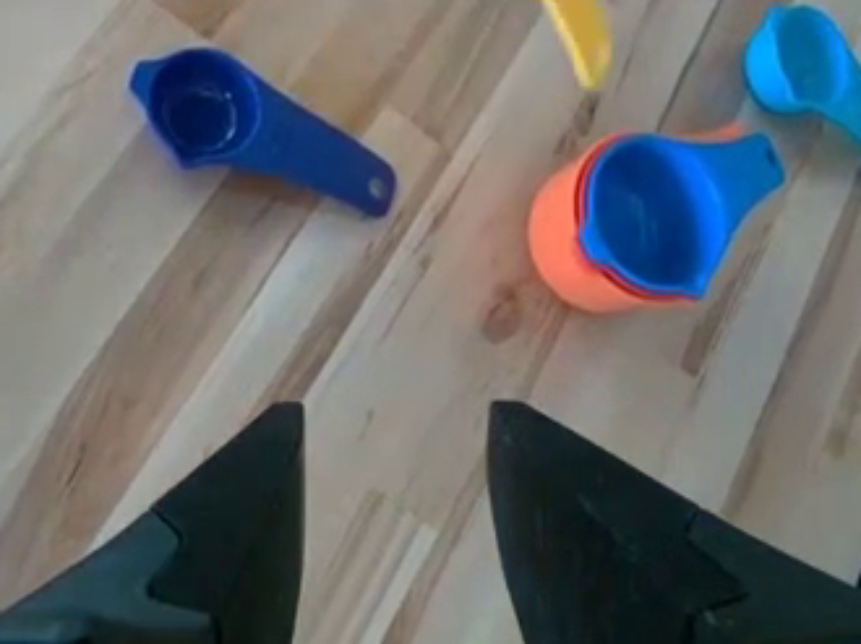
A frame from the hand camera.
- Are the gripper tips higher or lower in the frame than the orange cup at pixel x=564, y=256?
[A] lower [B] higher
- A
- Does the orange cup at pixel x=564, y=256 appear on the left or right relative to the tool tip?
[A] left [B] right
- B
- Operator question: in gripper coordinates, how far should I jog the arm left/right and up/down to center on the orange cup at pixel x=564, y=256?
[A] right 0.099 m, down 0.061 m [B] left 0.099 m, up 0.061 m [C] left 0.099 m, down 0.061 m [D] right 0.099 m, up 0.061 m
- A
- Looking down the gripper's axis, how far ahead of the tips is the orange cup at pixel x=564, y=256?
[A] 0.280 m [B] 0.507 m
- A
